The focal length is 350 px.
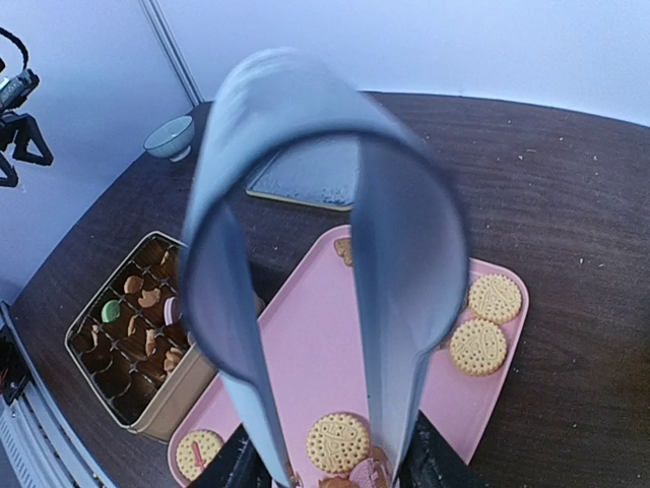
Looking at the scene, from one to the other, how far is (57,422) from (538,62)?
863 millimetres

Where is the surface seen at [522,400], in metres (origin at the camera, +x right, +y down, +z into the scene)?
(0.148, 0.122, 0.218)

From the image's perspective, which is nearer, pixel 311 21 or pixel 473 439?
pixel 473 439

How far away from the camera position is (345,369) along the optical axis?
0.275 m

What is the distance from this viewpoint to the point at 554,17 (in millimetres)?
367

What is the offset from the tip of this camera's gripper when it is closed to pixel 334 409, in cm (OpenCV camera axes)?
(0.2, 8.0, 16.2)

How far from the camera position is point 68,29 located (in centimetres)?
50.6

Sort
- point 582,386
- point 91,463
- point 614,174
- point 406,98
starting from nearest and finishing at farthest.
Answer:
point 582,386 < point 91,463 < point 614,174 < point 406,98

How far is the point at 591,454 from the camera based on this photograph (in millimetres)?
169

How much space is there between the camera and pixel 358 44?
56.6 cm

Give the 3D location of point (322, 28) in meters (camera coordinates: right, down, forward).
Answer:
(-0.014, -0.403, 0.569)

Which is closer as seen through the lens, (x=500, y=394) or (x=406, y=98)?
(x=500, y=394)

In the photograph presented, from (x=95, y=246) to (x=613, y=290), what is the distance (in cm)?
73.7

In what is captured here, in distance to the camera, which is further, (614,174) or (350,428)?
(614,174)

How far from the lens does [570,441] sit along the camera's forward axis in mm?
183

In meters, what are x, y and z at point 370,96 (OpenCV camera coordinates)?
(0.074, -0.268, 0.596)

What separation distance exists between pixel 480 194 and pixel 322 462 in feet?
1.044

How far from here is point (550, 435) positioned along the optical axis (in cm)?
19.2

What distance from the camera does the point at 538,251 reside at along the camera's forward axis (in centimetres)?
29.9

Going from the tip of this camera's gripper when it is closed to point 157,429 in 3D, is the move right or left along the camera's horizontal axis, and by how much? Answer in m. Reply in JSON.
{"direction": "left", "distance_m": 0.151}

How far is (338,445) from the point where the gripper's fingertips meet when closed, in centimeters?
16.3

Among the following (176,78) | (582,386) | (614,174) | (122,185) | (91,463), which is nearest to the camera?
(582,386)

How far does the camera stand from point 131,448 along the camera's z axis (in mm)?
263

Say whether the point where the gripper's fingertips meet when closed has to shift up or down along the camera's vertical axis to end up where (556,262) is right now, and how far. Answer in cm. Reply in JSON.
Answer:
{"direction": "up", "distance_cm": 3.4}

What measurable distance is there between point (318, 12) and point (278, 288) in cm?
51.3

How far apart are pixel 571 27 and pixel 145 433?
72.7 cm

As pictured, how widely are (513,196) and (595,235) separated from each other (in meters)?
0.106
